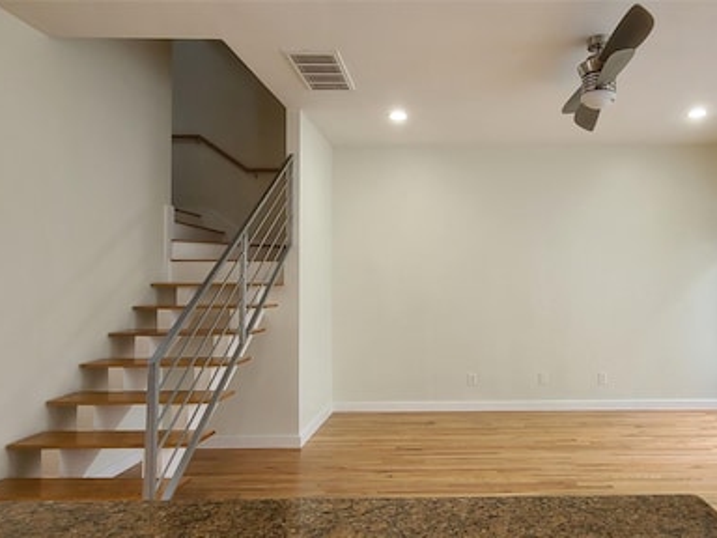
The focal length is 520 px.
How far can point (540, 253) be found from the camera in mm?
5094

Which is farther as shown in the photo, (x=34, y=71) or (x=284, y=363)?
(x=284, y=363)

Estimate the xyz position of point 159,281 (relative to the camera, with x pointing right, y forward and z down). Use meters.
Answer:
(-1.48, 4.37, 0.09)

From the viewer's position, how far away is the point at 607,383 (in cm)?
493

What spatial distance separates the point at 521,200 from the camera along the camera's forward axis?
514 cm

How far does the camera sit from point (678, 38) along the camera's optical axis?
2.70m

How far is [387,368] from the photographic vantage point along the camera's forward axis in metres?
5.30

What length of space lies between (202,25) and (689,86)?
3.17m

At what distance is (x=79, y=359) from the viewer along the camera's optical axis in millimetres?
3605

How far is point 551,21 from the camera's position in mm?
2640

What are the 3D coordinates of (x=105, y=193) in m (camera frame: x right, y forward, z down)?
(-1.63, 3.83, -0.50)

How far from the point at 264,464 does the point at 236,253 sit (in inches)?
65.1

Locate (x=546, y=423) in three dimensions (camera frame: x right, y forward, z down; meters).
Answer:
(1.72, 4.55, 1.41)

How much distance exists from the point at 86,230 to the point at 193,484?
1.75 metres

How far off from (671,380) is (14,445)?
519 cm

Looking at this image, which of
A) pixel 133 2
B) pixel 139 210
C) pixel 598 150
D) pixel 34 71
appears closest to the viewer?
pixel 133 2

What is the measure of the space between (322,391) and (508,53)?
3.38 metres

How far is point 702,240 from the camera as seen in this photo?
4797 millimetres

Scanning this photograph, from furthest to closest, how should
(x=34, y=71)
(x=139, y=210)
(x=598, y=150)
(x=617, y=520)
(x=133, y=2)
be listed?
(x=598, y=150)
(x=139, y=210)
(x=34, y=71)
(x=133, y=2)
(x=617, y=520)

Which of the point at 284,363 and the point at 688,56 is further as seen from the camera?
the point at 284,363

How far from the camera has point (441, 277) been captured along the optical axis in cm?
524

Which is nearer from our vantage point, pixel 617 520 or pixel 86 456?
pixel 617 520

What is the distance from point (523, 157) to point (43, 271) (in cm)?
405
